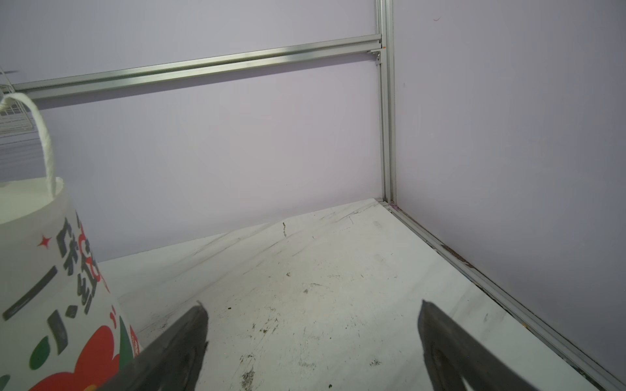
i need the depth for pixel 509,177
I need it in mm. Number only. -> 332
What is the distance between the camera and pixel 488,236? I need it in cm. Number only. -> 38.4
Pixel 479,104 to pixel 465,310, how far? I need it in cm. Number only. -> 29.8
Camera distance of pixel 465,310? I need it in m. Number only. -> 0.305
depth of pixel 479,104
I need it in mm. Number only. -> 356
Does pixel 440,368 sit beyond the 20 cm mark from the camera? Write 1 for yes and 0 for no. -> 0
